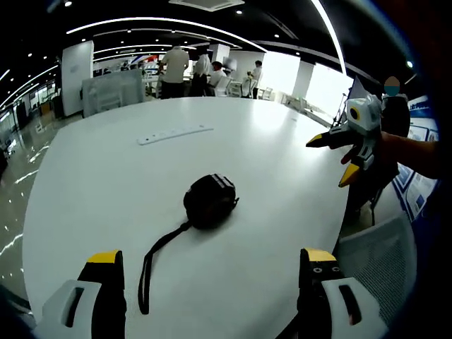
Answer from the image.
The tape — how wide is it in reality?
9.9 cm.
Estimate how far from the lens the tape is.
21.9 cm.
